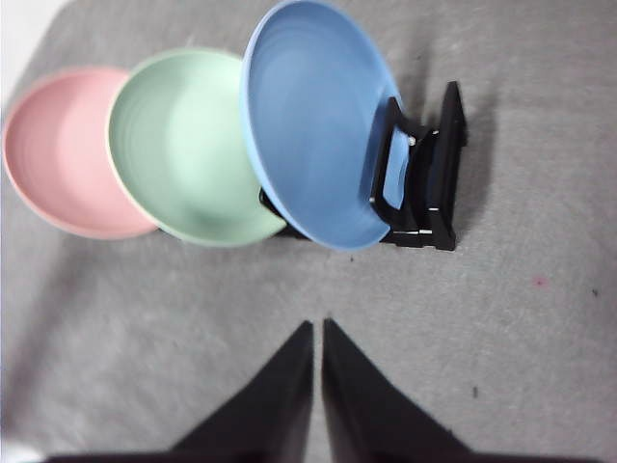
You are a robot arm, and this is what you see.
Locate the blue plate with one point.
(313,120)
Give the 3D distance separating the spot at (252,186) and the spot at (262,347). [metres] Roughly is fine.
0.16 metres
